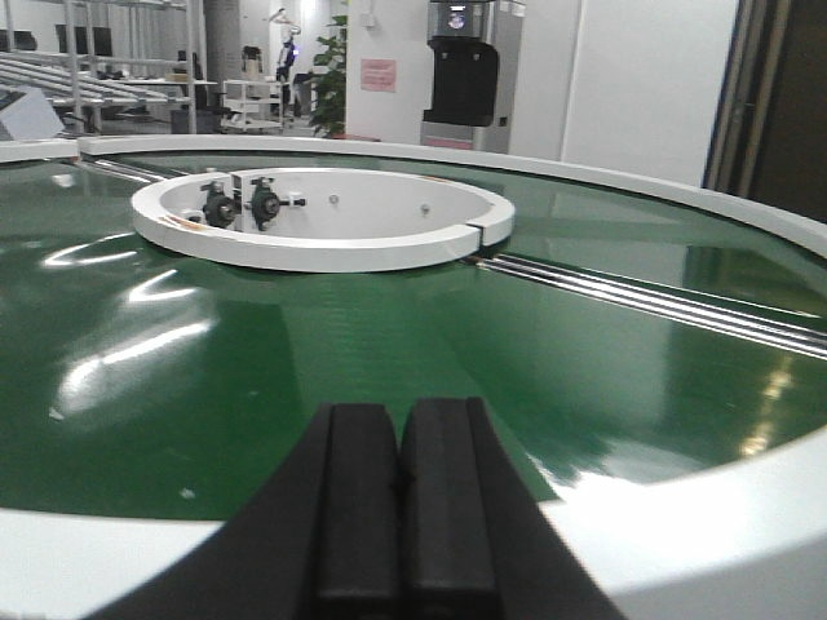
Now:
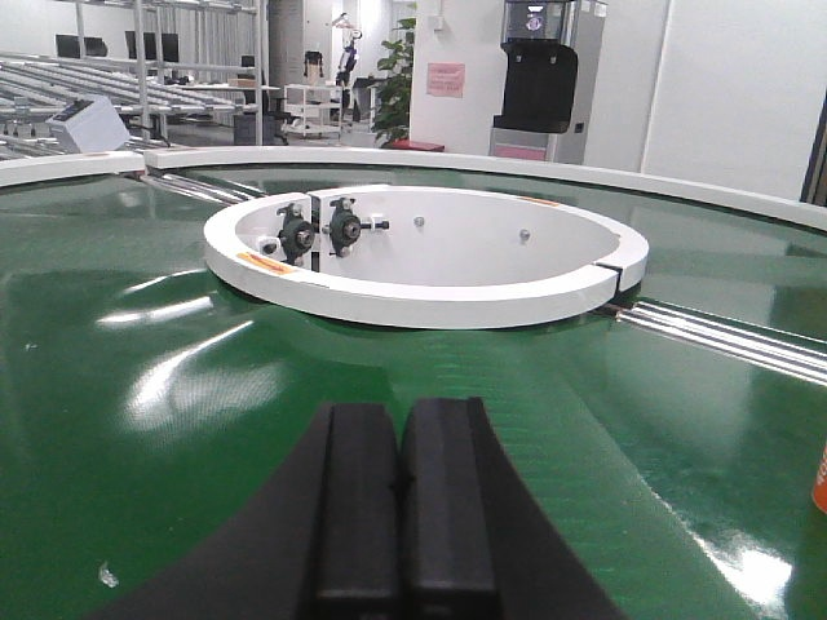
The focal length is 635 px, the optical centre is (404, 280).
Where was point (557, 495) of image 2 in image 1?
[392, 368]
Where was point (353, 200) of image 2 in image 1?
[271, 180]
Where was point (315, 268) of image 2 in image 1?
hidden
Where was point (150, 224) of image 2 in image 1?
[84, 200]
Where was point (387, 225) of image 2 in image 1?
[304, 202]
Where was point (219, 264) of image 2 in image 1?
[143, 225]
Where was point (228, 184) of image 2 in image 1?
[158, 168]
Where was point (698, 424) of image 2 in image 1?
[512, 328]
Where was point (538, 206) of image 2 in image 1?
[434, 183]
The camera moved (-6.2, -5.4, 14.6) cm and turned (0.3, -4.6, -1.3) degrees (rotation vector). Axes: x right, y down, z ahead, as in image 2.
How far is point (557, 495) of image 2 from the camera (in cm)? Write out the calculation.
Same point in image 1: (392, 368)
Lens distortion: small
Without the rotation = (392, 368) rotated by (-0.3, 4.6, 1.3) degrees = (441, 372)
Disparity in y = 372 - 495 = -123 px
Pixels from centre = 372 - 280 = 92 px
Depth = (focal length * move down - pixels from centre * move ahead) / disparity = (635 * (-5.4) - 92 * 14.6) / (-123) = (-3429 - 1343.2) / (-123) = -4772.2 / (-123) = 38.8 cm
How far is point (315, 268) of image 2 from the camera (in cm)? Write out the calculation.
Same point in image 1: hidden, so can't triangulate
Estimated depth: about 107.6 cm
